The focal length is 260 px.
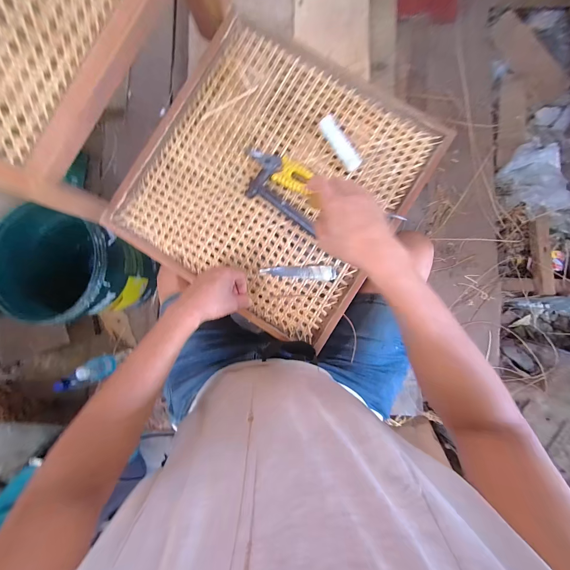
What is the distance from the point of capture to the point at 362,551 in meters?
0.17

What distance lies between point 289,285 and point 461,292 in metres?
0.75

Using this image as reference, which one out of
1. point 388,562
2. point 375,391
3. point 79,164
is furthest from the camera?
point 79,164

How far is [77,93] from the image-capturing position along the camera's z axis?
0.35 m

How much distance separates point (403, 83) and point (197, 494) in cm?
132.3

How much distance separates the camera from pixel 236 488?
204mm

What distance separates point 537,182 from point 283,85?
116.7 cm

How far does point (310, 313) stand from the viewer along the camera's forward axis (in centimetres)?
46.9

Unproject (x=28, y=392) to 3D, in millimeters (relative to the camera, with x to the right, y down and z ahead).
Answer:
(-1209, 507, 1206)

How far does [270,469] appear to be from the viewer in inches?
8.70

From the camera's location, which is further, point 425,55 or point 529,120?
point 529,120

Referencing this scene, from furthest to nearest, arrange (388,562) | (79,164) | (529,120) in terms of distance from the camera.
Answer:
1. (529,120)
2. (79,164)
3. (388,562)

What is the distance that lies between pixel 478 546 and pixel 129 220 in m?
0.61

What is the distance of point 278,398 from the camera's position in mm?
305

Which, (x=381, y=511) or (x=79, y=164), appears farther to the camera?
(x=79, y=164)

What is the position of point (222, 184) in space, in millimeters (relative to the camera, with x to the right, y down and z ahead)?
(-117, -190, 481)

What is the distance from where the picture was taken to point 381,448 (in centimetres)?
25.3

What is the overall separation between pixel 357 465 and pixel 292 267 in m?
0.31

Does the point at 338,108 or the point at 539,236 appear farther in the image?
the point at 539,236

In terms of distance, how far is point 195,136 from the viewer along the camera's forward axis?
48.6cm

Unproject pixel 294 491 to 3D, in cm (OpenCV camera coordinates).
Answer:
(0.7, 16.4, 20.4)

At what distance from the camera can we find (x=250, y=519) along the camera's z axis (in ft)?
0.60

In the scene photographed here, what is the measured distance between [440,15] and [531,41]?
386 millimetres
